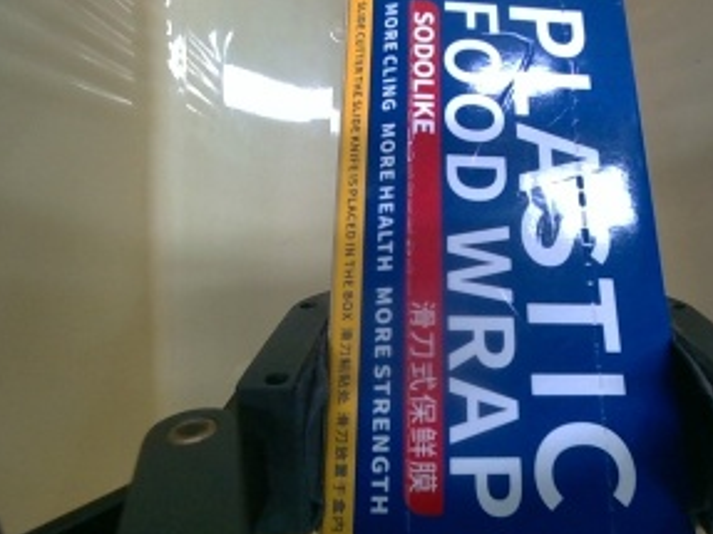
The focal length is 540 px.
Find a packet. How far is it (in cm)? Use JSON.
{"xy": [508, 465], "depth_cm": 7.9}
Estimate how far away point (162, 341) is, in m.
0.21
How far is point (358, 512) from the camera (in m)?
0.08
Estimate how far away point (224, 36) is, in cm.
20.1
